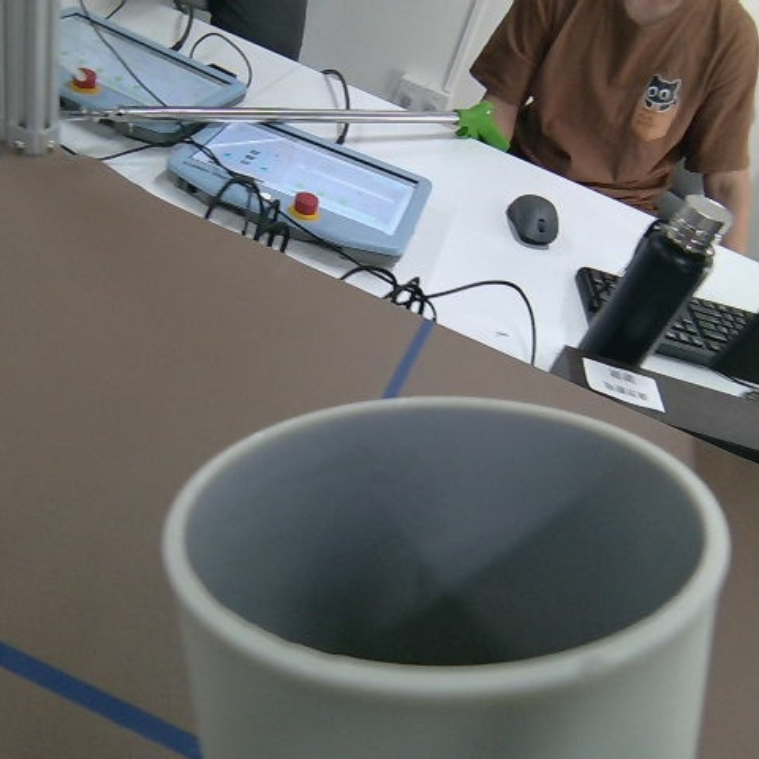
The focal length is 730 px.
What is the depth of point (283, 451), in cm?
16.8
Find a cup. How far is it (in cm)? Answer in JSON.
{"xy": [411, 577], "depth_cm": 19.4}
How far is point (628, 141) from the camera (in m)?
1.46
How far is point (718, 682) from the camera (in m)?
0.46
